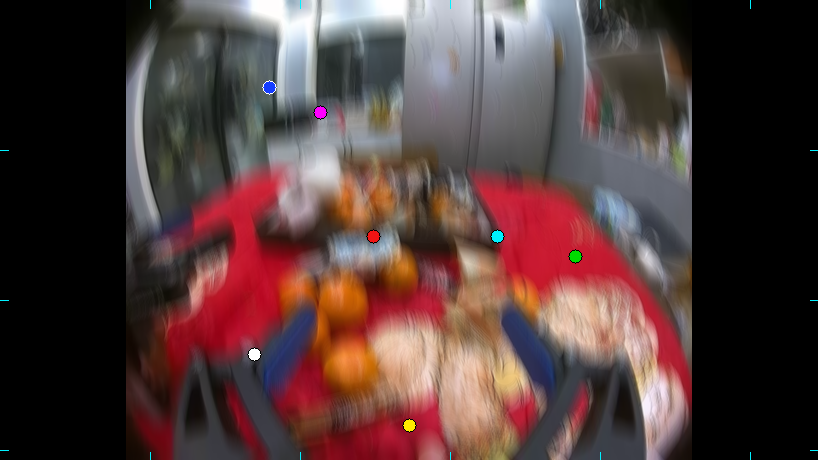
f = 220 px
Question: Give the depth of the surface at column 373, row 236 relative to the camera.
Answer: Looks like 9.0 inches.

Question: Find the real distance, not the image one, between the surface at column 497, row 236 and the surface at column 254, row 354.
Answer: My estimate is 9.1 inches.

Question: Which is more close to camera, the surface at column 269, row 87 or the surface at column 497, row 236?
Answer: That's the surface at column 497, row 236.

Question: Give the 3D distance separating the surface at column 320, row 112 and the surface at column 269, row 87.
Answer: Roughly 28.3 inches.

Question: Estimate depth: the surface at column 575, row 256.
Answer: The depth is 10.0 inches.

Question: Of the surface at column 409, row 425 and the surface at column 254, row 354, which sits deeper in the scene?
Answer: I think the surface at column 409, row 425.

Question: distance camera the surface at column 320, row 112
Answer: Somewhere near 67.0 inches.

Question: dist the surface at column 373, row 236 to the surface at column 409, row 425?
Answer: Somewhere around 7.1 inches.

